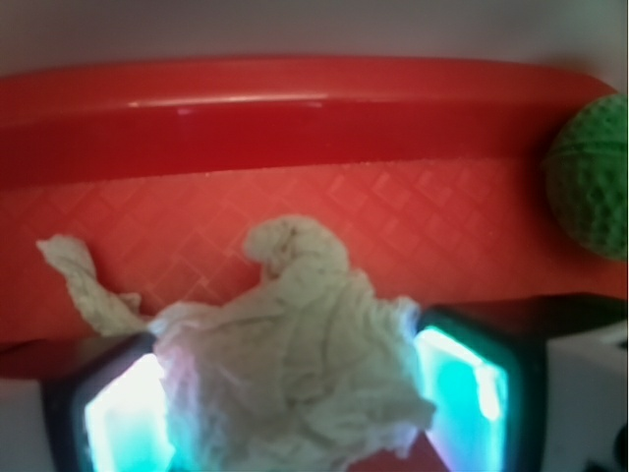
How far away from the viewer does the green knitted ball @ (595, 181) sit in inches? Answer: Around 2.4 inches
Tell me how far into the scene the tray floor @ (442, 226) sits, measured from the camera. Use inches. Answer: Around 3.1 inches
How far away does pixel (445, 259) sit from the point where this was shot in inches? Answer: Around 3.0 inches
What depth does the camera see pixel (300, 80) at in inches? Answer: Around 2.5 inches
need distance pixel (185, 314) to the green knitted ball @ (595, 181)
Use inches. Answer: Around 3.4 inches
